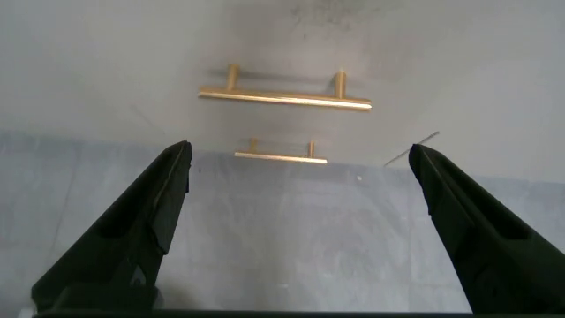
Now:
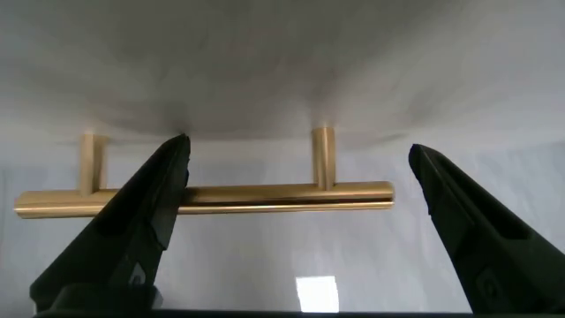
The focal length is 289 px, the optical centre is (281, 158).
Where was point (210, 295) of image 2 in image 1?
[228, 295]
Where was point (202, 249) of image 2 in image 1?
[228, 254]
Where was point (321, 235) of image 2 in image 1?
[328, 257]
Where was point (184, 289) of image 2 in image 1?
[208, 286]
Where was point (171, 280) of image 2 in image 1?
[198, 277]
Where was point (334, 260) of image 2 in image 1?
[336, 281]
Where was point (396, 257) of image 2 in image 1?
[391, 287]
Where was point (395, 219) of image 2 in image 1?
[392, 253]
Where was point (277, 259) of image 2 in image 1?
[289, 272]
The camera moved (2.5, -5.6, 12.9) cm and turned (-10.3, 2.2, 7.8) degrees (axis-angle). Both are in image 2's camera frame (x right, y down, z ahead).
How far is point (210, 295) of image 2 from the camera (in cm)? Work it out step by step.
Same point in image 1: (228, 295)
Lens distortion: small
Without the rotation = (228, 295) rotated by (10.3, -2.2, -7.8) degrees = (235, 243)
Parallax in y = 243 - 295 = -52 px
Pixels from centre = 243 - 158 = 85 px
Depth = (focal length · move down - pixels from centre · move ahead) / parallax = (289 · (-5.6) - 85 · 12.9) / (-52) = (-1618.4 - 1096.5) / (-52) = -2714.9 / (-52) = 52.2 cm
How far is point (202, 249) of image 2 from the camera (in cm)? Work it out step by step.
Same point in image 1: (228, 254)
Lens distortion: small
Without the rotation = (228, 254) rotated by (10.3, -2.2, -7.8) degrees = (229, 206)
Parallax in y = 206 - 249 = -43 px
Pixels from centre = 206 - 158 = 48 px
Depth = (focal length · move down - pixels from centre · move ahead) / parallax = (289 · (-5.6) - 48 · 12.9) / (-43) = (-1618.4 - 619.2) / (-43) = -2237.6 / (-43) = 52.0 cm
